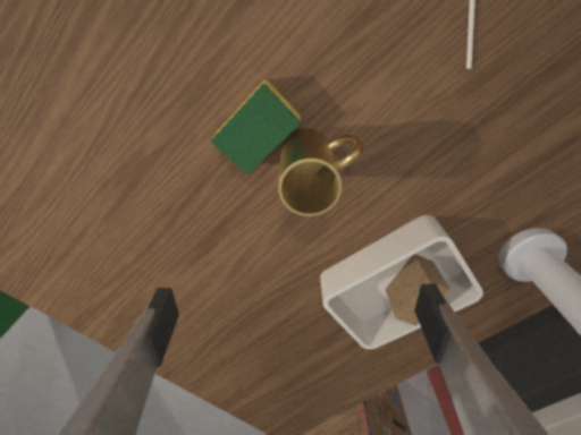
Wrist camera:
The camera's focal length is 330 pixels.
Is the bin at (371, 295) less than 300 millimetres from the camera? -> nope
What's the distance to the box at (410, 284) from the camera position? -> Looks like 499 millimetres.
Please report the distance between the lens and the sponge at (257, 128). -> Estimated at 390 millimetres.
